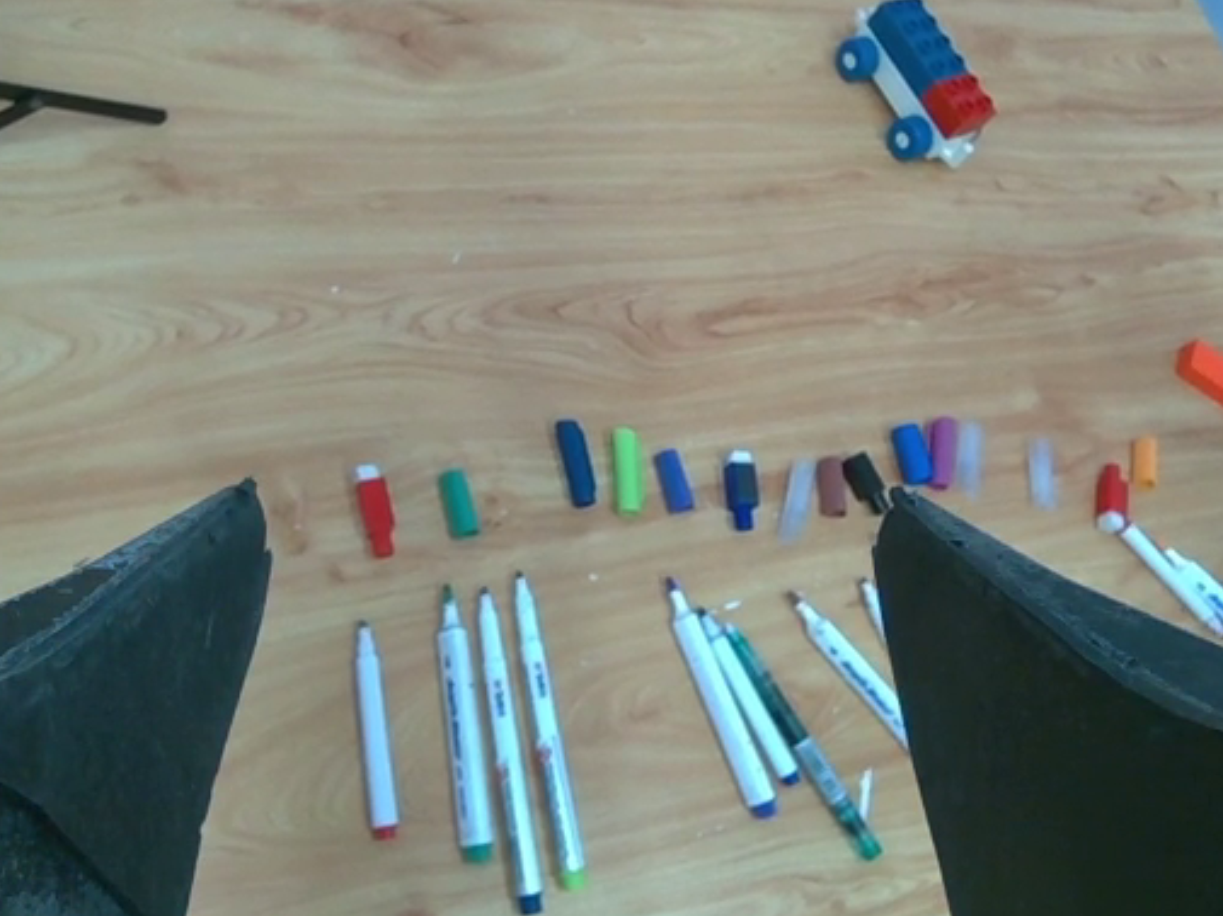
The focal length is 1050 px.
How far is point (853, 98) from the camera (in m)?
0.678
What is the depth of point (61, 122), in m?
0.497
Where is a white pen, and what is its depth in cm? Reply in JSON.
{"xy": [710, 684], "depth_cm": 47.2}
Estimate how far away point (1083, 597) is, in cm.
10.4
